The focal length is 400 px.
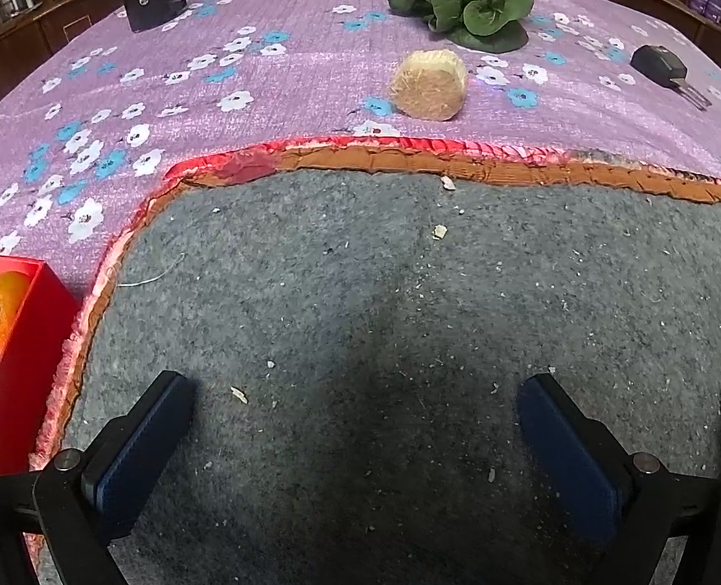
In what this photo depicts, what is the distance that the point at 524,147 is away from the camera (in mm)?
166

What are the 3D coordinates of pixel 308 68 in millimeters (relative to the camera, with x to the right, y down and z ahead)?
(-33, -141, 223)

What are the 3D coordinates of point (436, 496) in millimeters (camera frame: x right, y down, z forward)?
(20, 54, 95)

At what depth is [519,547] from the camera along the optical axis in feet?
0.280

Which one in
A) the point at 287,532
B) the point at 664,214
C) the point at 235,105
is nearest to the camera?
the point at 287,532

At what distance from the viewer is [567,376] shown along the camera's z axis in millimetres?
113

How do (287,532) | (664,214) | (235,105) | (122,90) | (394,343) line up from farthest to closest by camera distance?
(122,90), (235,105), (664,214), (394,343), (287,532)

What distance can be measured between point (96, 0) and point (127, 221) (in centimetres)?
135.5

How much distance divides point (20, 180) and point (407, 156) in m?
0.241

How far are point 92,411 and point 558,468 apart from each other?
0.440 feet

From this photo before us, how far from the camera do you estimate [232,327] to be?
0.399 feet

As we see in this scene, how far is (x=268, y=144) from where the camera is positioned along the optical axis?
0.529 feet

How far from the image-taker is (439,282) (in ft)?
0.430

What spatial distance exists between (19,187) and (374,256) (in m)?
0.229

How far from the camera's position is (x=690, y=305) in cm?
12.4

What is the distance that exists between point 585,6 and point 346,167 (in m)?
0.465

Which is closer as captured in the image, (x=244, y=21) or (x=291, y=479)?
(x=291, y=479)

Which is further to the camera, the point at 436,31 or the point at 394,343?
the point at 436,31

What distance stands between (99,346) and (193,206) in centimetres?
6.6

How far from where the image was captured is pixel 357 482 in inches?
3.84

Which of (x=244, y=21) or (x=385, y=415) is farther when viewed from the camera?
(x=244, y=21)

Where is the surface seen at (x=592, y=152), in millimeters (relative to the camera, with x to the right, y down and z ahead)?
(112, -66, 161)

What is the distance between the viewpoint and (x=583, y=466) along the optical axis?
0.069 meters
